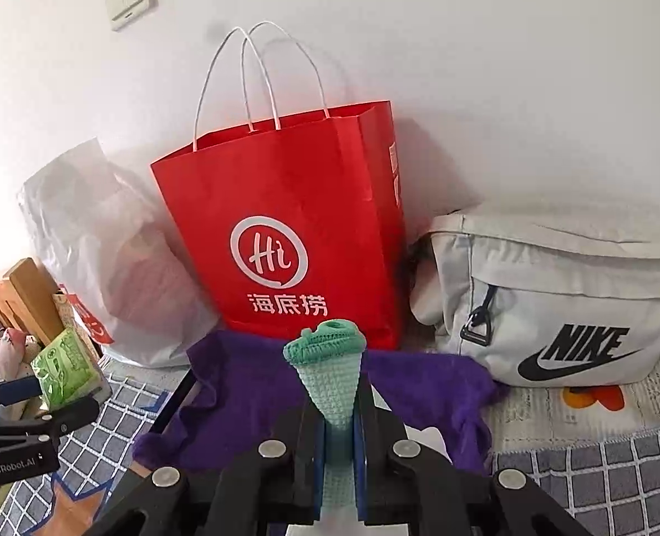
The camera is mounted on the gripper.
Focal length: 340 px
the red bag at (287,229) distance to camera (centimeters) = 31.3
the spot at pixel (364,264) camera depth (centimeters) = 31.6
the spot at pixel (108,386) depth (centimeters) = 19.7
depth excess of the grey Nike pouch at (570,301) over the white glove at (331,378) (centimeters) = 15.7
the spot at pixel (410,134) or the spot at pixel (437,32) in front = spot at pixel (437,32)
